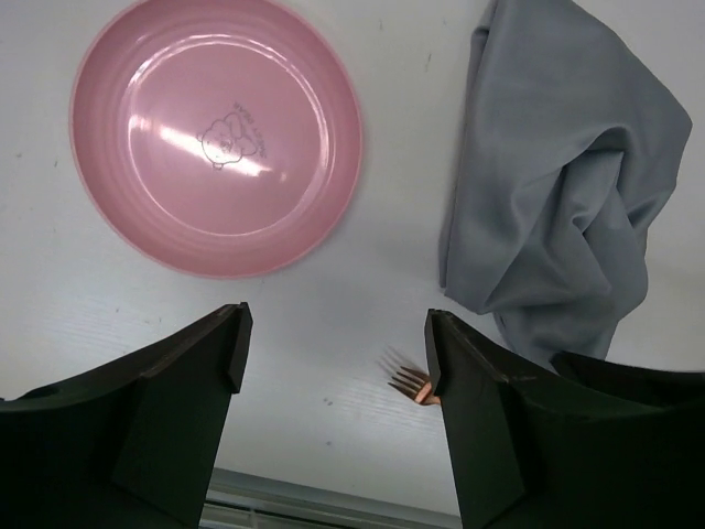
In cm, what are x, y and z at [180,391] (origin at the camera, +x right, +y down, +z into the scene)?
(-4.0, 2.8, 9.9)

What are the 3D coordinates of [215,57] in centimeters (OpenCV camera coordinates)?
(-9.9, -15.2, 30.9)

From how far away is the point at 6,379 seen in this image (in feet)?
1.073

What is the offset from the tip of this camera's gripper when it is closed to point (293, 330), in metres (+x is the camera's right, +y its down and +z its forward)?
(-0.043, 0.035, 0.212)

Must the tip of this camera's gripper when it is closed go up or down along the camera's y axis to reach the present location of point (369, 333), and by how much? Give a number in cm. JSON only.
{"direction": "down", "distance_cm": 3.9}

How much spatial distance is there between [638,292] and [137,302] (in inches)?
15.94

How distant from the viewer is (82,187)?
313mm

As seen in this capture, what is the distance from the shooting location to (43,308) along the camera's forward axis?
32.2cm

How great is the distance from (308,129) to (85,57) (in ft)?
0.499

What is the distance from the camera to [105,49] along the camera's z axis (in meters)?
0.281

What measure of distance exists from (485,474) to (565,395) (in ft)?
0.089

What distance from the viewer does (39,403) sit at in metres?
0.066

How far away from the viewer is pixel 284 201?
337 millimetres

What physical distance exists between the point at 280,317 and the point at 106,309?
133 millimetres

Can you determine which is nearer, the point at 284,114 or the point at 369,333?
the point at 284,114

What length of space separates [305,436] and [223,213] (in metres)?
0.206

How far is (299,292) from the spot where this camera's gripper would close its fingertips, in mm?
211

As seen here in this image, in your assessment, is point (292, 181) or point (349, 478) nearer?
point (292, 181)

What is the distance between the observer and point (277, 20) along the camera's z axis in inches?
12.02

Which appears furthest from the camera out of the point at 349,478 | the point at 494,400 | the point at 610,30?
the point at 349,478

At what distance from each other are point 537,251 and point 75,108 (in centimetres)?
35.5

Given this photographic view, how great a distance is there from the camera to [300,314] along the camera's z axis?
36.0 centimetres

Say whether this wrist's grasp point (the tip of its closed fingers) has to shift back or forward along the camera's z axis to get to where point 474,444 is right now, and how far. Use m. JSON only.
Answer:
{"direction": "back", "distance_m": 0.051}

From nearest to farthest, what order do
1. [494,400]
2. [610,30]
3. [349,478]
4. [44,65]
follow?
[494,400], [44,65], [610,30], [349,478]

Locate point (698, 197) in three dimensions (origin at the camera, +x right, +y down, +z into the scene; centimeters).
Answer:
(33.2, -6.8, 41.0)

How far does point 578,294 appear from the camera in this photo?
33.9 cm
